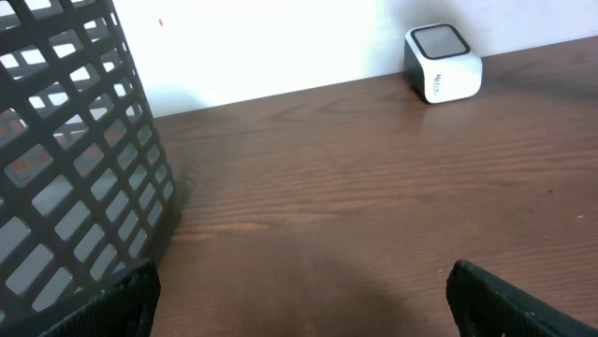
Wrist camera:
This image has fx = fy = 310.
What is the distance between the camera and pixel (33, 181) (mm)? 166 millimeters
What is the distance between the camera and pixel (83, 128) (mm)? 210 millimeters
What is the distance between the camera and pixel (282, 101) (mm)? 574 millimeters
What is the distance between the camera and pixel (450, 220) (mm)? 294 millimeters
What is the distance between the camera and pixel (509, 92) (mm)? 468 millimeters
